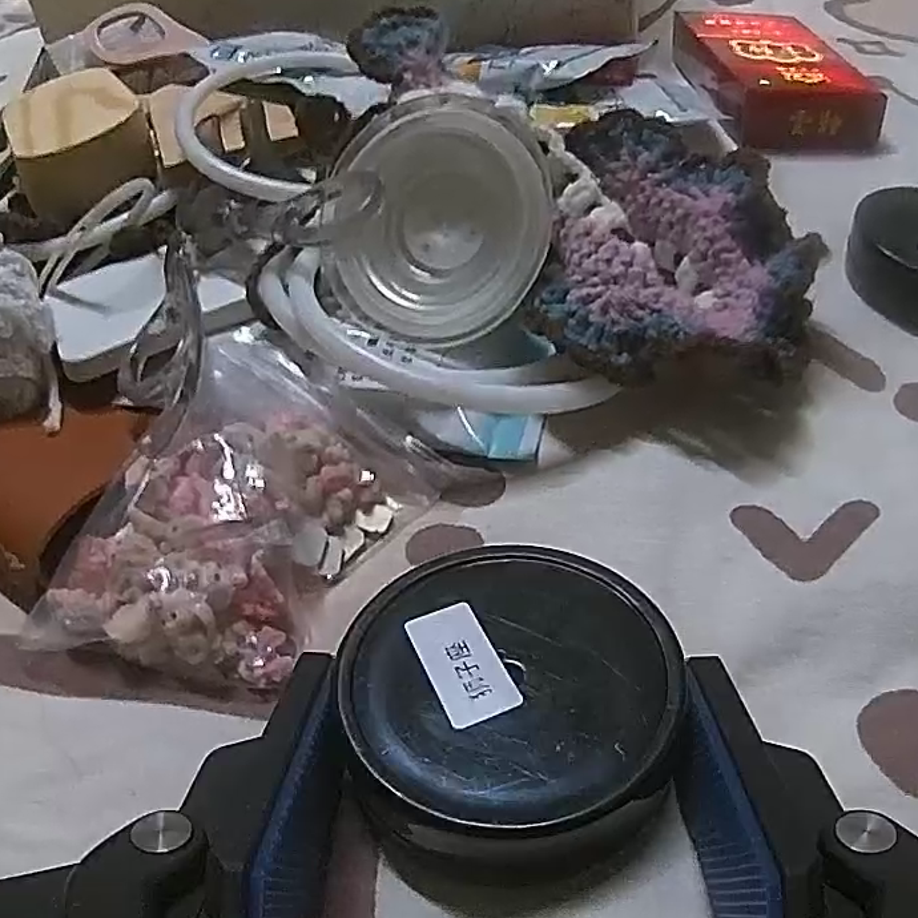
### Quick one: depth of the black round tin at (508,707)? I need it in mm.
103

### For my lab report, what is the width of the black round tin at (508,707)? I need it in mm.
44

### Looking at this photo, what's the depth of the red box at (776,79)? I need it in mm.
248

### How much distance lies between the black round tin at (508,707) and the red box at (776,79), point to point? I need it in mm.
236

